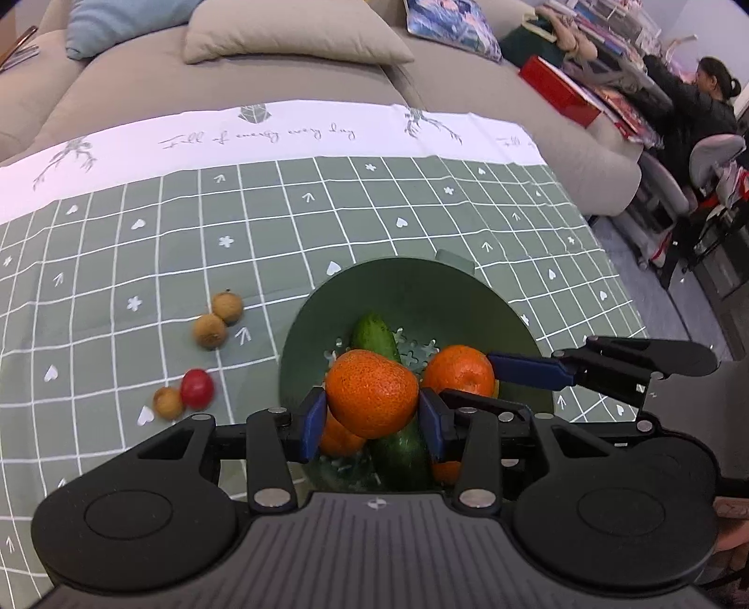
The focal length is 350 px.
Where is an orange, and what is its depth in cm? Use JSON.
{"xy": [373, 394], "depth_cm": 14.0}
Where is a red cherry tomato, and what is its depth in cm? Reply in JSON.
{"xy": [196, 389], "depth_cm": 21.9}
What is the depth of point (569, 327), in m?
0.38
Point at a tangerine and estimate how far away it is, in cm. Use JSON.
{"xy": [336, 442], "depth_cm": 21.5}
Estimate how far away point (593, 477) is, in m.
0.06
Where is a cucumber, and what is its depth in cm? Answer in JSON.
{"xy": [370, 335], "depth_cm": 25.8}
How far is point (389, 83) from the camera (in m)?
0.59
